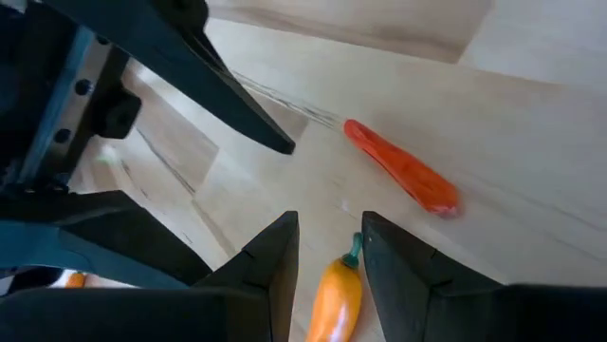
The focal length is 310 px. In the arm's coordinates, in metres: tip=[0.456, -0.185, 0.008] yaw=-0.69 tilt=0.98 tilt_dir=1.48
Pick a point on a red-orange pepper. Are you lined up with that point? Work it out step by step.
Red-orange pepper: pixel (403, 170)
Spot straight below the gripper: (355, 233)
Error right in the picture ≈ 0.026 m
Error up in the picture ≈ 0.016 m
Picture right, in the arm's axes = (cos(yaw), sin(yaw)) = (cos(-0.69), sin(-0.69)) = (0.771, -0.637)
Picture up, in the arm's axes = (-sin(yaw), cos(yaw)) = (0.637, 0.771)
Move = error right × picture right + error up × picture up = 0.026 × (0.771, -0.637) + 0.016 × (0.637, 0.771) = (0.030, -0.004) m
Goal = tip + move = (0.456, -0.185) + (0.030, -0.004) = (0.486, -0.189) m
Length of the move = √(0.030² + (-0.004)²) = 0.030 m
Lined up (within 0.02 m)? 0.030 ≥ 0.02, so no
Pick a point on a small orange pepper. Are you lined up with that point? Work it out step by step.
Small orange pepper: pixel (338, 296)
Spot straight below the gripper: (355, 233)
Error right in the picture ≈ -0.003 m
Error up in the picture ≈ -0.023 m
Picture right, in the arm's axes = (cos(yaw), sin(yaw)) = (cos(-0.69), sin(-0.69)) = (0.771, -0.637)
Picture up, in the arm's axes = (-sin(yaw), cos(yaw)) = (0.637, 0.771)
Move = error right × picture right + error up × picture up = -0.003 × (0.771, -0.637) + (-0.023) × (0.637, 0.771) = (-0.017, -0.016) m
Goal = tip + move = (0.456, -0.185) + (-0.017, -0.016) = (0.439, -0.201) m
Length of the move = √((-0.017)² + (-0.016)²) = 0.023 m
Lined up (within 0.02 m)? 0.023 ≥ 0.02, so no
